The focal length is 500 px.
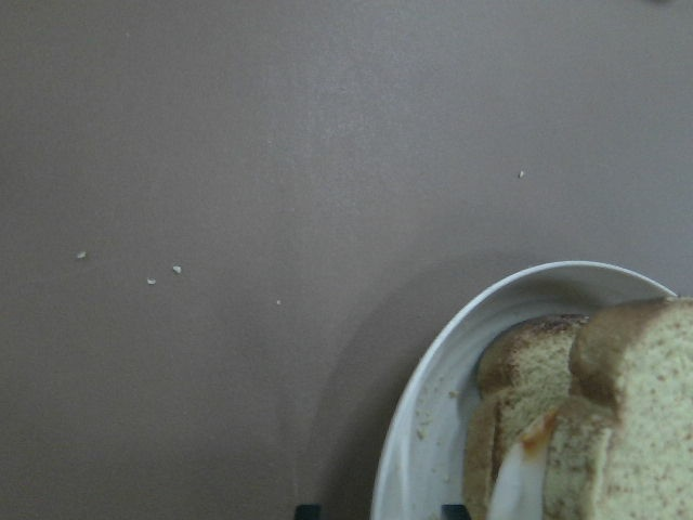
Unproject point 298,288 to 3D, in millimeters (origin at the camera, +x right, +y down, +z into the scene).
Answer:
(-18, 9, 182)

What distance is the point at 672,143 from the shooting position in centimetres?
29.0

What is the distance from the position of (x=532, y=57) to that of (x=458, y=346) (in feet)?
0.552

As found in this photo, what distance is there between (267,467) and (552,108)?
219mm

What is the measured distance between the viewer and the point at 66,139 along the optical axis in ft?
0.544

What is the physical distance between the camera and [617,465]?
136 mm

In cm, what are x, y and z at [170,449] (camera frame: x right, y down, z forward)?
(-5.4, 5.6, 15.3)

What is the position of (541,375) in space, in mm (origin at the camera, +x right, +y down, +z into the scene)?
(69, 40, 179)

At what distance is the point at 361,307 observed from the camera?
18.9cm

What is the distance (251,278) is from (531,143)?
0.156 metres

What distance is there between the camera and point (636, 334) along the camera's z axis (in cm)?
14.8

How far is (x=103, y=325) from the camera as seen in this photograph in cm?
15.5

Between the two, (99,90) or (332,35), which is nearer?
(99,90)

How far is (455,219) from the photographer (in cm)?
21.7

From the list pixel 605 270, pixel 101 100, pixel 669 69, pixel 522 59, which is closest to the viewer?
pixel 101 100

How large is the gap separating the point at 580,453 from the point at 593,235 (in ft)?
0.451

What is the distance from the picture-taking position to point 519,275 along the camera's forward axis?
0.187 m

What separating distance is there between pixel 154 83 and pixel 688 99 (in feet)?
1.016

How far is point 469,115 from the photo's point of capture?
0.236 m

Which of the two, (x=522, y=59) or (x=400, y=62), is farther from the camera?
(x=522, y=59)

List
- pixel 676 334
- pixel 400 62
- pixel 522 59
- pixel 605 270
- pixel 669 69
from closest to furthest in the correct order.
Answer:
pixel 676 334 < pixel 605 270 < pixel 400 62 < pixel 522 59 < pixel 669 69

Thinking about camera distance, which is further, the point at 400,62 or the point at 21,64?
the point at 400,62

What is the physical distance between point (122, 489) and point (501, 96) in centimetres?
22.8
